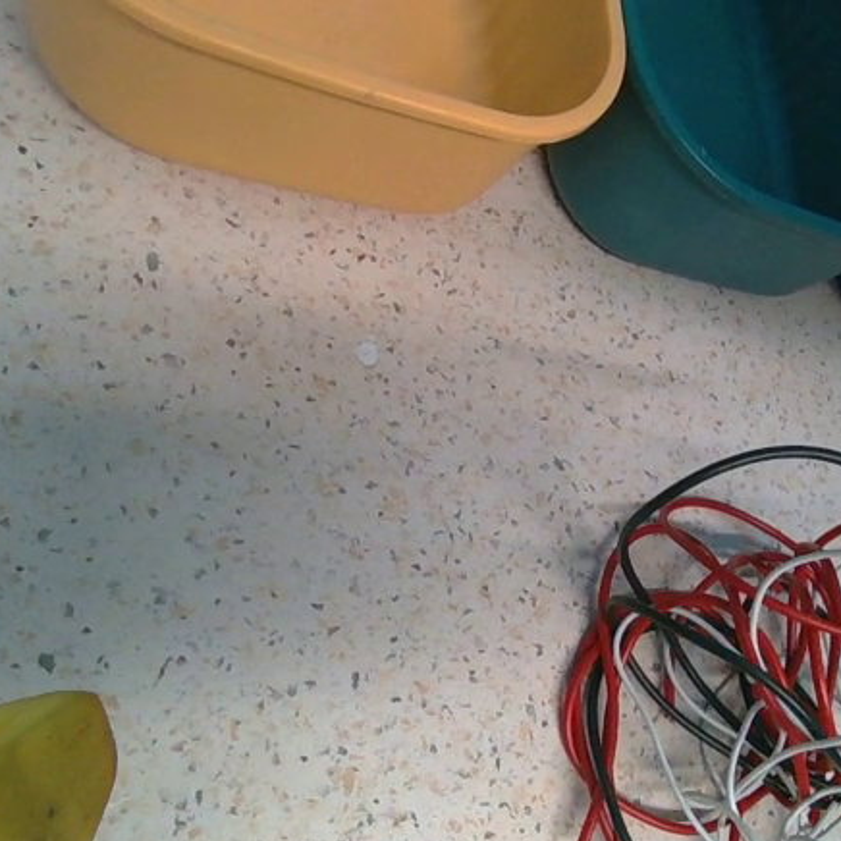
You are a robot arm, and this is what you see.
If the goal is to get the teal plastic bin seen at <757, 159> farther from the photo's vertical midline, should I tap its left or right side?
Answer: Left
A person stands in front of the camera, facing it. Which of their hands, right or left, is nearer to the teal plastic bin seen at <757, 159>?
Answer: Left
